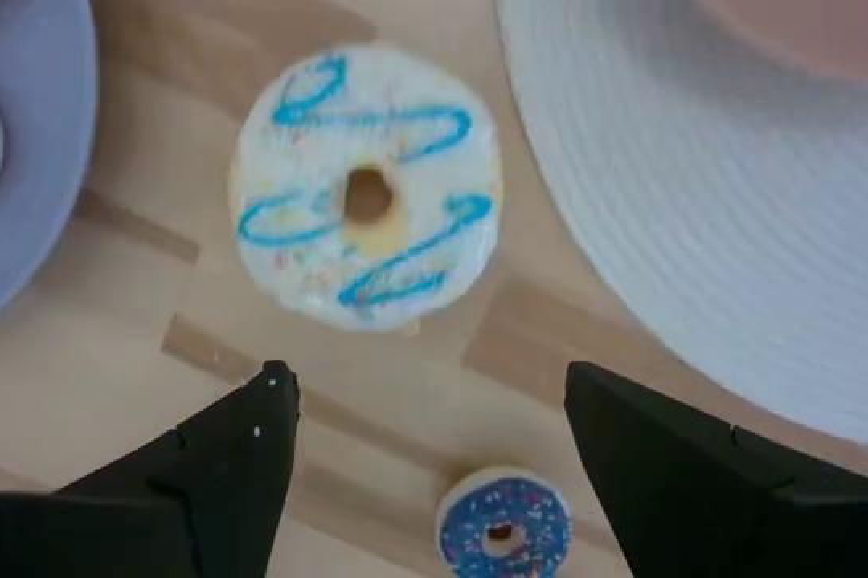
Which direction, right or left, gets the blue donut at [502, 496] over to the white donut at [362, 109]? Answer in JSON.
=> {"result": "left"}
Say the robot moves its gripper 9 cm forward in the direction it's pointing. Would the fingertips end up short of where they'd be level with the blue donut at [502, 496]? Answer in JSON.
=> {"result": false}
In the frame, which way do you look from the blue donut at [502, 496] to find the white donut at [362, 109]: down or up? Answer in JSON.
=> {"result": "up"}
